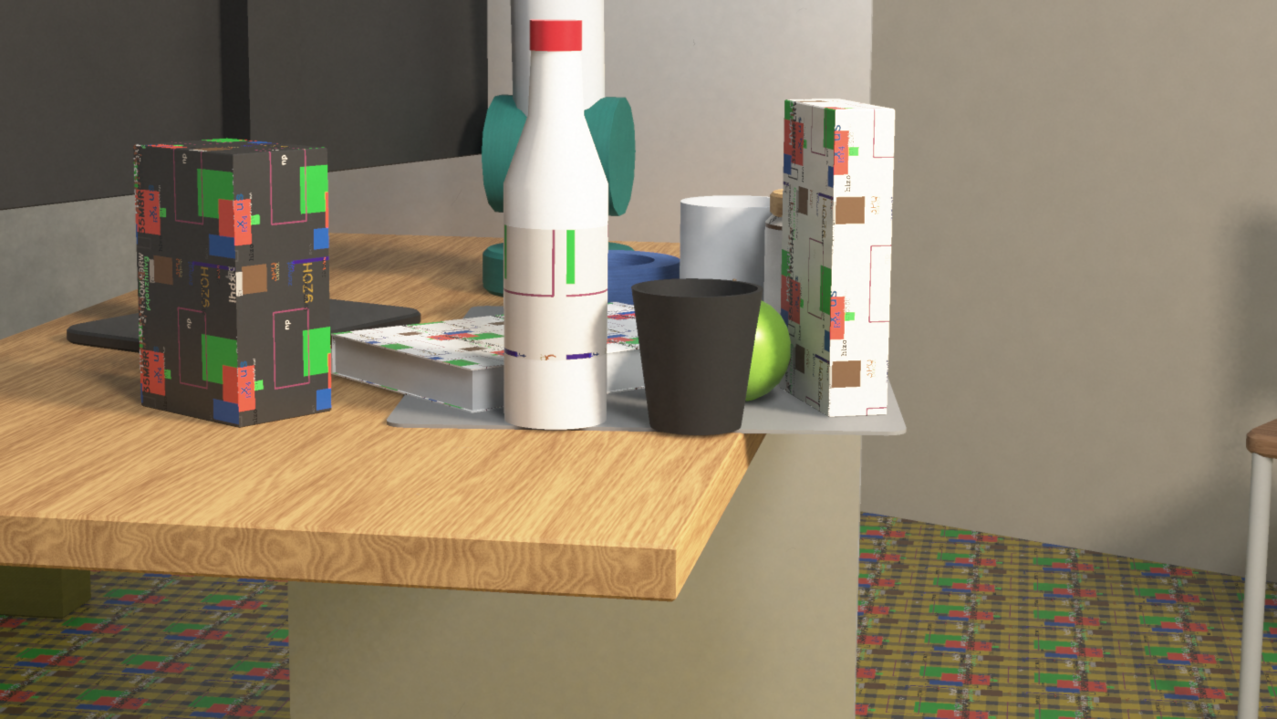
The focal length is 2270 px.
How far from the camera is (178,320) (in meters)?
1.336

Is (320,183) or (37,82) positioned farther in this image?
(37,82)

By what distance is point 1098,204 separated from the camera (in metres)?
4.191

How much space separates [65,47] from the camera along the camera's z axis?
1461 millimetres

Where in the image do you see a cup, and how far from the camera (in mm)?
(696, 351), 1274 mm

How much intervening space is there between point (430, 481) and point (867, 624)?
270.0 cm

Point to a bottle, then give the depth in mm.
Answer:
(555, 247), 1284 mm

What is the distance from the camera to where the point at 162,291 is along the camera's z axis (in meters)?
1.342

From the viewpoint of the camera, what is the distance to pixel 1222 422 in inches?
161.62

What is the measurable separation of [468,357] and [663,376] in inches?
6.00

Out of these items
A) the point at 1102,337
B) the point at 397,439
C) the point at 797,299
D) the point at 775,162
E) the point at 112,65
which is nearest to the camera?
the point at 397,439

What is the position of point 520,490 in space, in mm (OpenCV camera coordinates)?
(-60, 67, 1163)

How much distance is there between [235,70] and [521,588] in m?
0.633

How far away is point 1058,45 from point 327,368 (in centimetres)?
305.5

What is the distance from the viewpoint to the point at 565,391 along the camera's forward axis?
51.16 inches

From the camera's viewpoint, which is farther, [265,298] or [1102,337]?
[1102,337]

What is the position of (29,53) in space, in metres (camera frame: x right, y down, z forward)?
(-0.384, -0.193, 1.436)

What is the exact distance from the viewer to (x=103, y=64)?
1.491m

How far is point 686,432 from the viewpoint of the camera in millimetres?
1290
